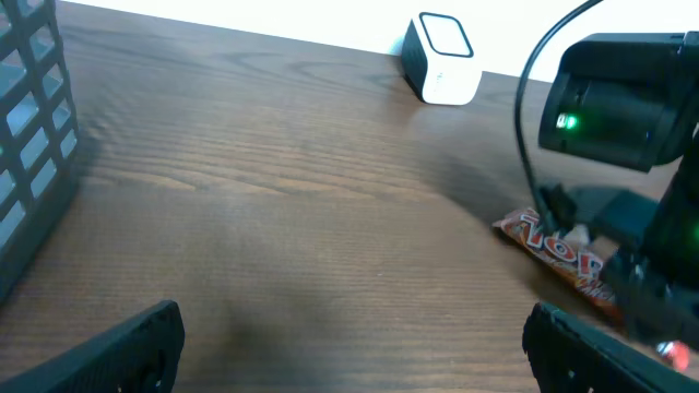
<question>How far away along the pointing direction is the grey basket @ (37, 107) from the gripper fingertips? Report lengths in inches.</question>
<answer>around 4.9 inches</answer>
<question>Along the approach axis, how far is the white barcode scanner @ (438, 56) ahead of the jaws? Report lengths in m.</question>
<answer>around 0.430 metres</answer>
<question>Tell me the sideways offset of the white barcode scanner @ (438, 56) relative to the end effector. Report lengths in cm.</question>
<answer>right by 11.3 centimetres</answer>
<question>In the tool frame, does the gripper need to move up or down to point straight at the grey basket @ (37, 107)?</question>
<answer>up</answer>
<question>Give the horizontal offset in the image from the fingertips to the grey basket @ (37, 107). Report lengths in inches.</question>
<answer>left by 6.8 inches</answer>
